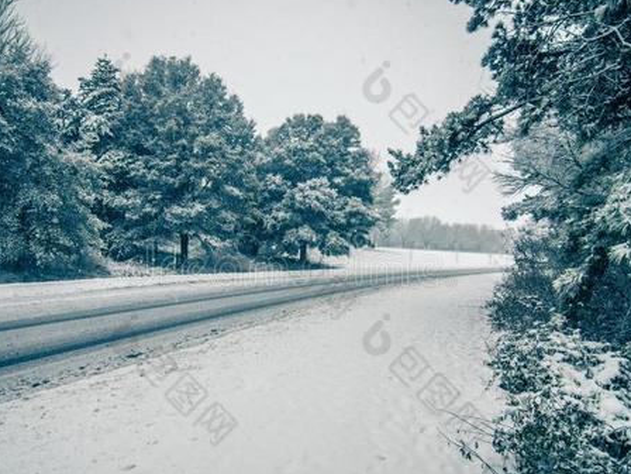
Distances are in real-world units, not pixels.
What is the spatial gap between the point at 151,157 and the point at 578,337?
2173 cm

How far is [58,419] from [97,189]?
1740 centimetres

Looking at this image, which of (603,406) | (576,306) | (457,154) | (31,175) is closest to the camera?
(603,406)

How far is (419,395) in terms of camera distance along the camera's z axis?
5.82 metres

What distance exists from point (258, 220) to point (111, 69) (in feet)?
47.0

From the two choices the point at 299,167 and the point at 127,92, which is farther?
the point at 299,167

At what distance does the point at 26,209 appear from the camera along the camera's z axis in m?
14.6

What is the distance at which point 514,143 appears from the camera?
41.0ft

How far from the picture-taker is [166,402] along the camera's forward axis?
4684 millimetres

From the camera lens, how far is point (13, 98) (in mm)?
14059

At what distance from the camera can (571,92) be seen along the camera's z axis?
600 centimetres

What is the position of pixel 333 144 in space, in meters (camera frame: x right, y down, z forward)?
(1.28, -7.61, 29.76)

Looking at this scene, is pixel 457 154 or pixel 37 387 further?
pixel 457 154

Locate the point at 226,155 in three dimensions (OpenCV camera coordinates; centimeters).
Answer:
(-592, -524, 2277)

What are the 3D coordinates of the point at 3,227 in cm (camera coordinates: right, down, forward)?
(-1262, -37, 1338)

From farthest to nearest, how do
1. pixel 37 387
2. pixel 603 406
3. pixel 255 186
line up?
pixel 255 186
pixel 37 387
pixel 603 406

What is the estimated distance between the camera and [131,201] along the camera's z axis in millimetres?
19726

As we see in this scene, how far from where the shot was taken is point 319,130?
2960 cm

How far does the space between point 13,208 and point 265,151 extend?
1915 centimetres

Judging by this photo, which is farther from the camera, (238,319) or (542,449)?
(238,319)

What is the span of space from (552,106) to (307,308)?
839cm

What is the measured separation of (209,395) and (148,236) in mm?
18263

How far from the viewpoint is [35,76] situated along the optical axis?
48.9 feet
